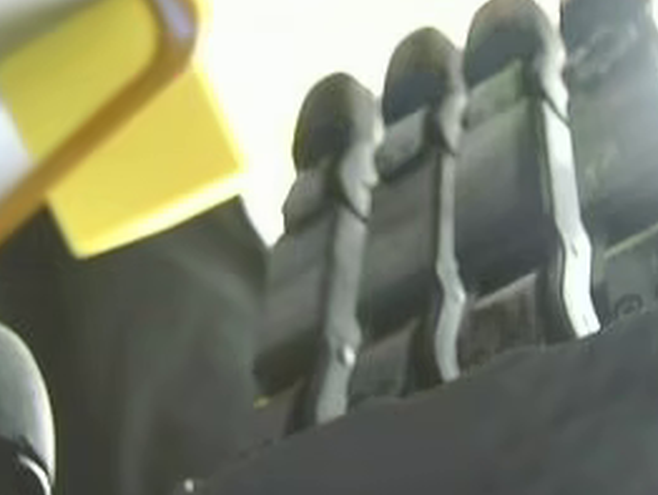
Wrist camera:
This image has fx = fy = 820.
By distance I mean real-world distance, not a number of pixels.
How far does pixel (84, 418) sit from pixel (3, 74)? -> around 548 millimeters
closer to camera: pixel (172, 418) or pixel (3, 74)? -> pixel (3, 74)
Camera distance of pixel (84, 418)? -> around 897 millimeters
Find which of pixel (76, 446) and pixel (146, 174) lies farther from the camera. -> pixel (76, 446)
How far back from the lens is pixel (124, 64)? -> around 417 millimeters
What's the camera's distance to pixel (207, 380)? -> around 947 millimeters
